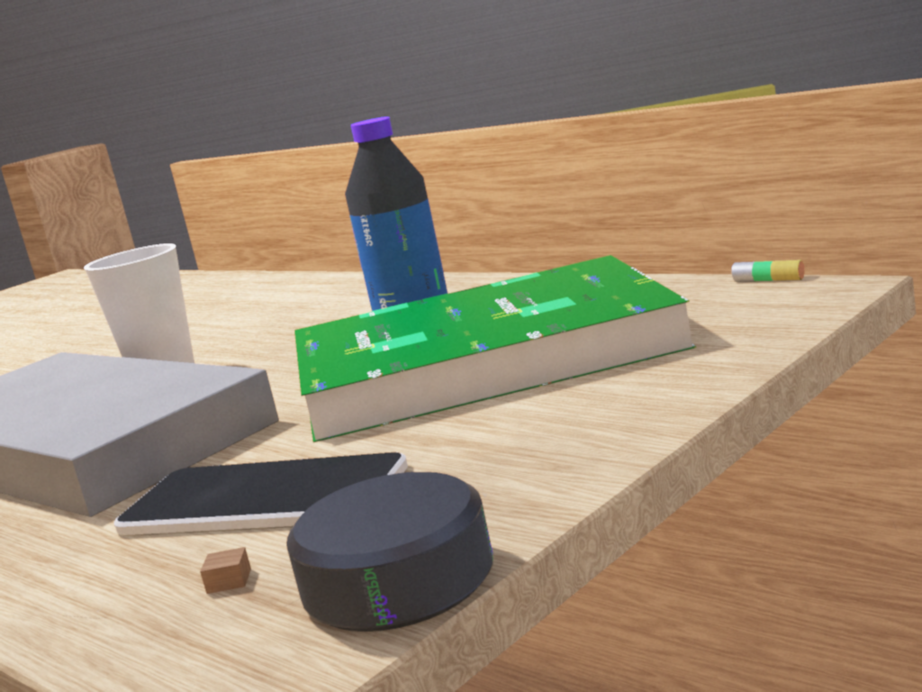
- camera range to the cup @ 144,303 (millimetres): 844
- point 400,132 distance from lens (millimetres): 3080
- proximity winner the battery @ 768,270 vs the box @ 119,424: box
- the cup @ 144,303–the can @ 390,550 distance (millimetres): 466
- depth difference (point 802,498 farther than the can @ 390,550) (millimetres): 699
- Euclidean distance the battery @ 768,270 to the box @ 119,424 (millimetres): 460
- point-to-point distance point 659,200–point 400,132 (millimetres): 2027
